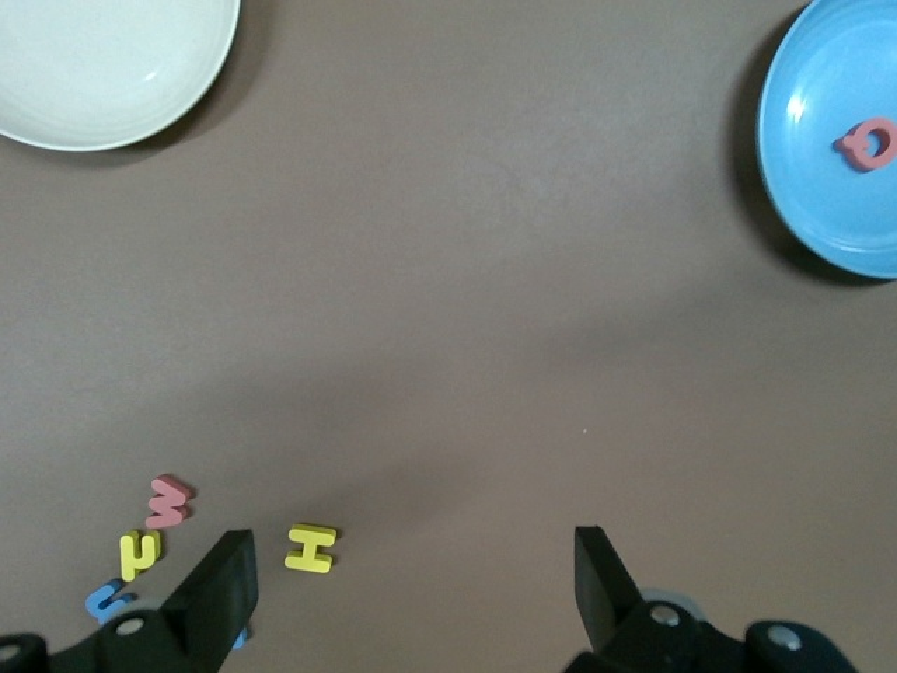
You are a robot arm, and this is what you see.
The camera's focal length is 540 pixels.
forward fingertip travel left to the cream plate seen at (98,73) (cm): 20
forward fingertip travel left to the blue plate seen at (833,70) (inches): 8
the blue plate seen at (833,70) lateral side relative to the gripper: right
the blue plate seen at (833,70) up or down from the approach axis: up
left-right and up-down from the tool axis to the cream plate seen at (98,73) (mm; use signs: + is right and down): -208, -204
